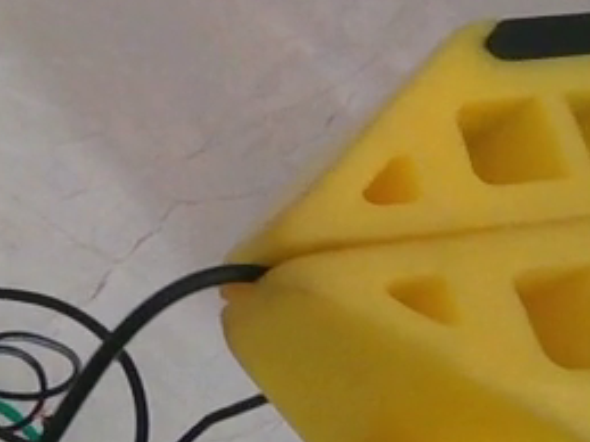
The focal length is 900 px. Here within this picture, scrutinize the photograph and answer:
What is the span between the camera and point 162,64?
0.33 m

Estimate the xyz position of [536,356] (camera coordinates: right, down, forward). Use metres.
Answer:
(0.021, 0.012, 0.087)

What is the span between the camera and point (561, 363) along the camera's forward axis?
9.6cm

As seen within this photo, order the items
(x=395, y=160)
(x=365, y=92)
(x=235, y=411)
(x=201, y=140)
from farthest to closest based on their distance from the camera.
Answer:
(x=365, y=92) → (x=201, y=140) → (x=235, y=411) → (x=395, y=160)

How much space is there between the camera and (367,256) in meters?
0.09

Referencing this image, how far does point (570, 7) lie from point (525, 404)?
20.40 inches

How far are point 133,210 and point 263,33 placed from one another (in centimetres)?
10.8

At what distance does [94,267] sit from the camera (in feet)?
0.95

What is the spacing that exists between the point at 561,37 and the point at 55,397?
0.20 meters

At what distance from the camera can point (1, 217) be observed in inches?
10.59

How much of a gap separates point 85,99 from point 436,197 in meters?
0.23

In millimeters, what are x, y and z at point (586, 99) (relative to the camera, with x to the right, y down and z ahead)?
(31, -14, 104)

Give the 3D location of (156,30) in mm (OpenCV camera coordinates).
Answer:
(-52, -72, 331)

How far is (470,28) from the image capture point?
0.338 ft

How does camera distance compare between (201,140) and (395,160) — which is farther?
(201,140)

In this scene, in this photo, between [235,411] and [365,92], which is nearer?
[235,411]

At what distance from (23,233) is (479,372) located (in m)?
0.21

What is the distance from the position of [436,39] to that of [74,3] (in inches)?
8.22

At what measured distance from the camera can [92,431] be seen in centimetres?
27.4

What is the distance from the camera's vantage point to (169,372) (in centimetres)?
30.0

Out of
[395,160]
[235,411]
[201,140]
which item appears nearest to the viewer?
[395,160]

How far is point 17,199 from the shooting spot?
27.4 centimetres
